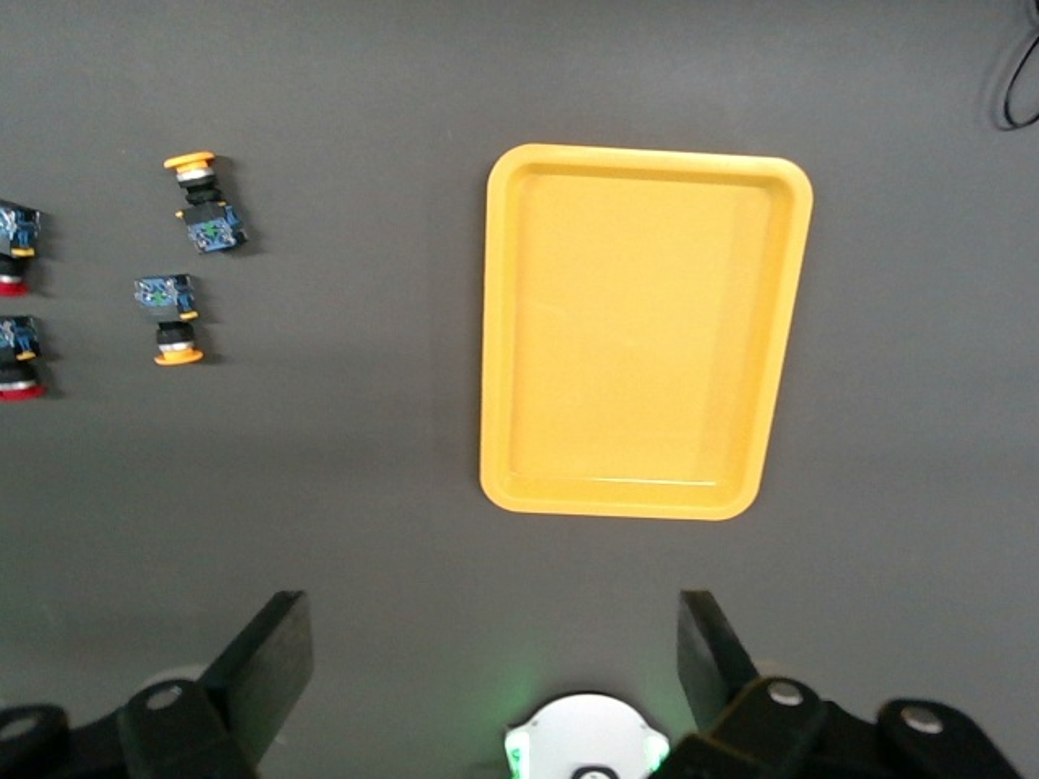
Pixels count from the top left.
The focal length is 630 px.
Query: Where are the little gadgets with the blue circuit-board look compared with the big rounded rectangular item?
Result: They are to the left of it, lying on the same grey surface.
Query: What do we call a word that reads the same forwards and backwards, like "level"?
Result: A word like that is called a palindrome.
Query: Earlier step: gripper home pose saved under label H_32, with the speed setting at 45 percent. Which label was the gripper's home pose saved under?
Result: H_32
Query: Tell me the width of the yellow tray seen at (645, 335) in the real world. Use cm. No need to be exact. Return JSON.
Result: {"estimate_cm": 27}
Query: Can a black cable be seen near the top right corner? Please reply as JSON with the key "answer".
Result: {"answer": "yes"}
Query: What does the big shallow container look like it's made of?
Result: Smooth plastic
